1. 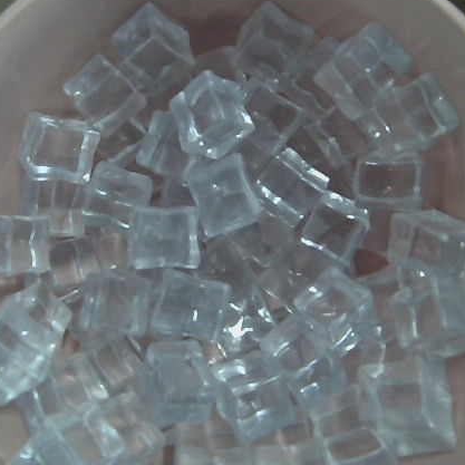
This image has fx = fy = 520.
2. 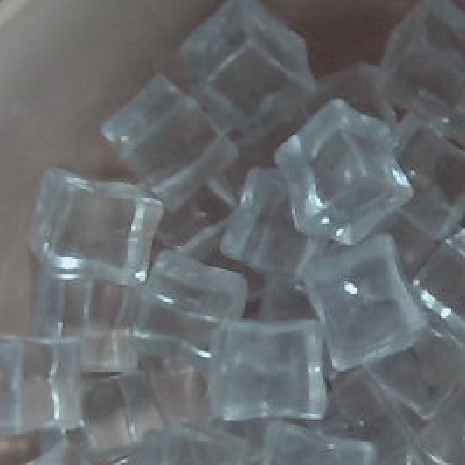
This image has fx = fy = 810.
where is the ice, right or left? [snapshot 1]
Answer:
left
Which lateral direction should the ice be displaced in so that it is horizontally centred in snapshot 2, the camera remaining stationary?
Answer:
left
